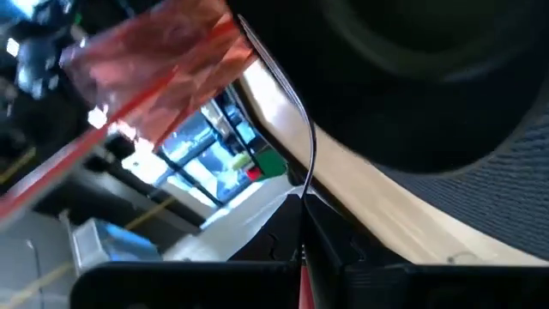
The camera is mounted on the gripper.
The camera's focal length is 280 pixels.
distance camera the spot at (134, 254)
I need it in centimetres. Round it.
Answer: Approximately 376 cm
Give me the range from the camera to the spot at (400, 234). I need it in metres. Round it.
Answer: Approximately 0.38 m
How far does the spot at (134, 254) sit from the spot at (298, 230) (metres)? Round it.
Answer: Approximately 4.38 m
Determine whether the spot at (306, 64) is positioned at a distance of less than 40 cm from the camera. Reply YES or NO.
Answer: YES
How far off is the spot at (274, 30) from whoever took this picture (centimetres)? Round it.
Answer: Approximately 18 cm
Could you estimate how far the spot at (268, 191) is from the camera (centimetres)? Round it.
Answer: Approximately 520 cm
